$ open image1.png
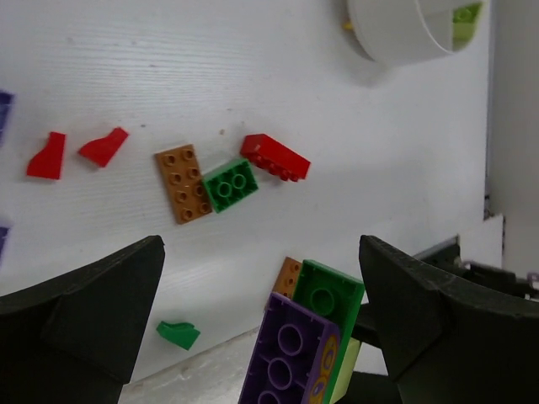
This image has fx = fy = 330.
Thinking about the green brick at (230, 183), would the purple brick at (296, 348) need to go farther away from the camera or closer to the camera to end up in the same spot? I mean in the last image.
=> farther
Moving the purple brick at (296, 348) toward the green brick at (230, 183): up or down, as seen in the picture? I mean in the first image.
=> up
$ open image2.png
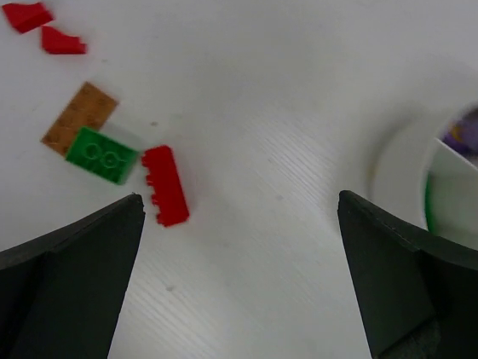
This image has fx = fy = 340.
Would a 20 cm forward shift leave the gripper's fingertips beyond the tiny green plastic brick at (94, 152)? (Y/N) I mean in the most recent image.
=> Y
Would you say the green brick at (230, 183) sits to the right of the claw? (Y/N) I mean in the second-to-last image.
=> N
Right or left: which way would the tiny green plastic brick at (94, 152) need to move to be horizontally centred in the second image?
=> right
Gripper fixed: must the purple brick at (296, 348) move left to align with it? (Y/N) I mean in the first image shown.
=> Y
